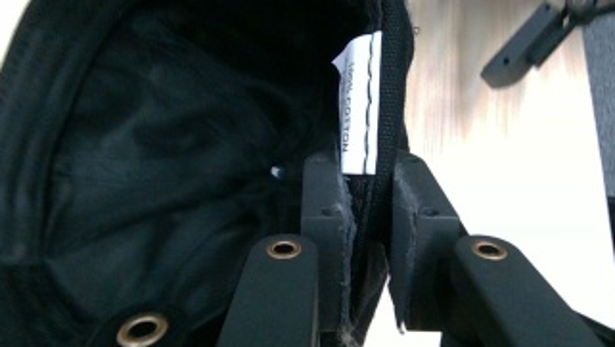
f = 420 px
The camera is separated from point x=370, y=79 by 9.2 centimetres.
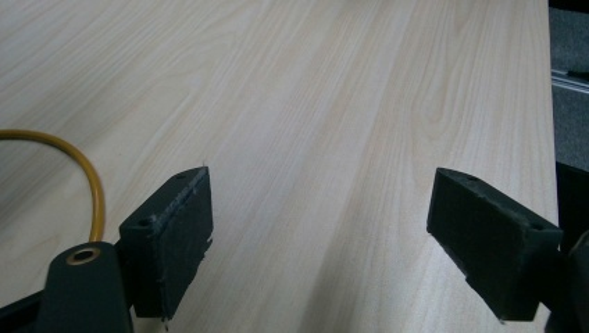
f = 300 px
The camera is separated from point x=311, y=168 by 17.5 centimetres.
